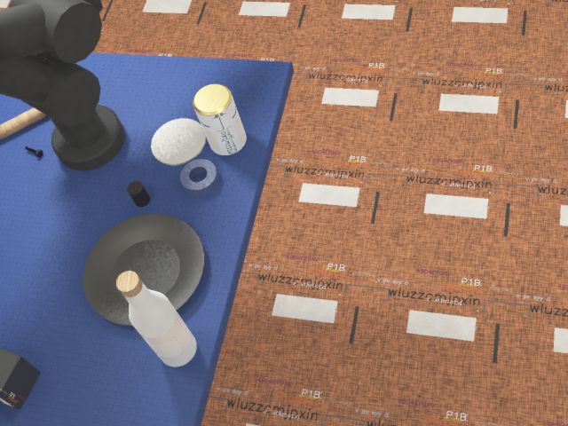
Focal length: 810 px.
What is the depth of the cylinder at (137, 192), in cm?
138.0
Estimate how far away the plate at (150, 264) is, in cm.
129.9
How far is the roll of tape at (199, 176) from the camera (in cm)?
137.9
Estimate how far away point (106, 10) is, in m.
2.93
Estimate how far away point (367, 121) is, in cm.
247.0
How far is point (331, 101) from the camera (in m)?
2.53
